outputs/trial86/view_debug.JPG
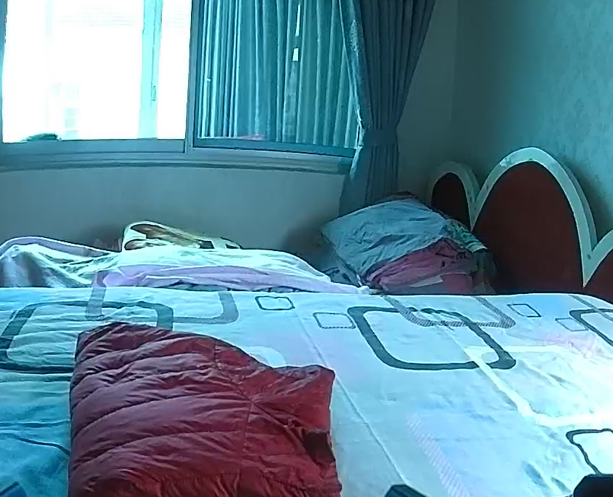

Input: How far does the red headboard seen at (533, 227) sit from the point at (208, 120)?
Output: I'd say 4.4 feet.
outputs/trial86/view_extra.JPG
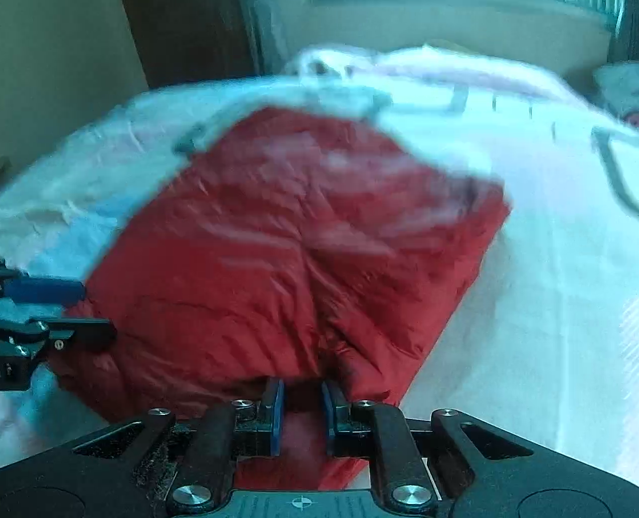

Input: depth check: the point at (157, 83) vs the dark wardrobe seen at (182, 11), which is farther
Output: The point at (157, 83), I'd say.
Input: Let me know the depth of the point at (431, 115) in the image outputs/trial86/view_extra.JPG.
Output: The depth is 1.4 feet.
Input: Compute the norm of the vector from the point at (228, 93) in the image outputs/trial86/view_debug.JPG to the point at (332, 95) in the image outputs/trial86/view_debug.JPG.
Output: Approximately 1.5 feet.
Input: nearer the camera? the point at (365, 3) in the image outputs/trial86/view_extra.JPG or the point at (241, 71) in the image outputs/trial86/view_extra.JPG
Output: Pretty sure it's the point at (365, 3) in the image outputs/trial86/view_extra.JPG.
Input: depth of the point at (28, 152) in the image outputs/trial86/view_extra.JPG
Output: Roughly 5.1 feet from the viewpoint.
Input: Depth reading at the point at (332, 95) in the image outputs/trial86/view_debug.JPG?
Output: Approximately 7.8 feet.
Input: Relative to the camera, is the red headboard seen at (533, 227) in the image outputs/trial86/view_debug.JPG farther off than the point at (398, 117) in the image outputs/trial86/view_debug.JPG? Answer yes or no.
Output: No
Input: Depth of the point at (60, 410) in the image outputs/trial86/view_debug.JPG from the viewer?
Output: Looks like 1.0 feet.
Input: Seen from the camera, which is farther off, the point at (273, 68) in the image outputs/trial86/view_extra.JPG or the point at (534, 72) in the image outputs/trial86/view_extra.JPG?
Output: The point at (273, 68) in the image outputs/trial86/view_extra.JPG is deeper.
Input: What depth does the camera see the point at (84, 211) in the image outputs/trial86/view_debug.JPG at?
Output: That's 6.8 feet.
